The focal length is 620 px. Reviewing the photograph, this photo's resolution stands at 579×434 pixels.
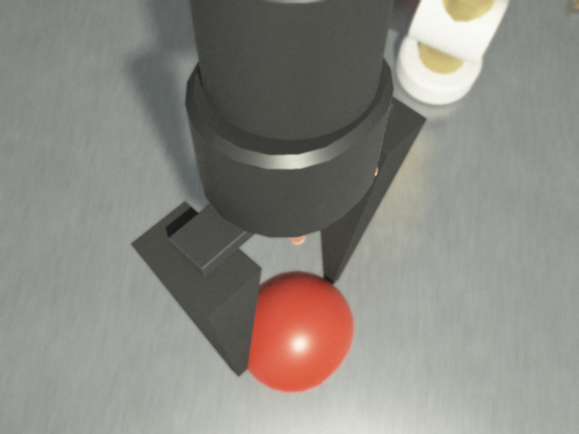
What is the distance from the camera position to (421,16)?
23.28 inches

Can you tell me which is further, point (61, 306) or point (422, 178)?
point (422, 178)

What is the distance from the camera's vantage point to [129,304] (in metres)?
0.617

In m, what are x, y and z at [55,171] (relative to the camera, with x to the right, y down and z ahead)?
(-0.251, -0.049, 0.660)

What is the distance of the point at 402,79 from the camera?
685mm

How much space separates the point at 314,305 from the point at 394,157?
9.2 cm

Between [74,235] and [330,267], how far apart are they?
416mm

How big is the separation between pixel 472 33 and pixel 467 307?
267 mm

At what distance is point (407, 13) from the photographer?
72.8cm

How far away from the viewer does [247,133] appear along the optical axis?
15.4cm

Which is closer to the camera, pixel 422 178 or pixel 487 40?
pixel 487 40

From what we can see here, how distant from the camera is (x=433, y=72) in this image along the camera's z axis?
2.177ft

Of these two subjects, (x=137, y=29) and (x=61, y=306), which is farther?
(x=137, y=29)

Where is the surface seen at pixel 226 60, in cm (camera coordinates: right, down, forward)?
(-1.4, -3.4, 13.4)

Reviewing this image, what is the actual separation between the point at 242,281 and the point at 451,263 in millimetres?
489

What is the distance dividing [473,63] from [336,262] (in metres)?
0.396

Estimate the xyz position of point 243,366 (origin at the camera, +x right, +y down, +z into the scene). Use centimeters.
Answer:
(-2.1, 6.8, 27.9)

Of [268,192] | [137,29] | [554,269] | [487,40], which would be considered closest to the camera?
[268,192]

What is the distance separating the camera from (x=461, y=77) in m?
0.663

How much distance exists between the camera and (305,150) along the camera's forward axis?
0.151 metres

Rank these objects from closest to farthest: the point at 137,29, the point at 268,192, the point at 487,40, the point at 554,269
the point at 268,192 < the point at 487,40 < the point at 554,269 < the point at 137,29

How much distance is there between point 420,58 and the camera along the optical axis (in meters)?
0.667

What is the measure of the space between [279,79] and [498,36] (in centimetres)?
66.2
